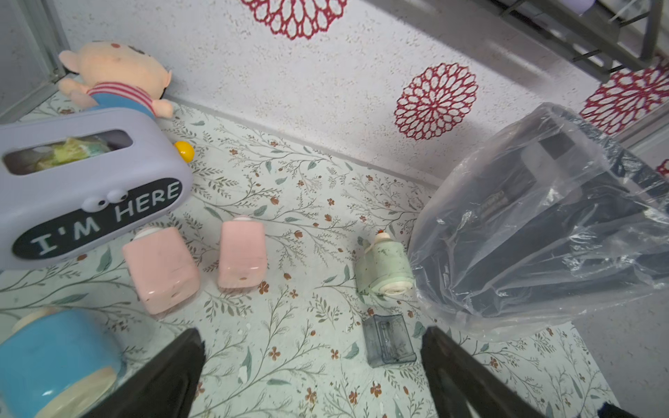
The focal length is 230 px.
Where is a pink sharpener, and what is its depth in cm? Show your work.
Location: (161, 264)
Endpoints: (142, 230), (178, 303)
Apparent size = √((178 − 142)² + (303 − 230)²) = 81 px
Physical size ≈ 8.1 cm
Depth = focal length × physical size / apparent size = 230 × 8.1 / 81 = 23.0 cm
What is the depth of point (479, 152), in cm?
33.0
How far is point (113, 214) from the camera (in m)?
0.265
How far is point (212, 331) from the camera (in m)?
0.282
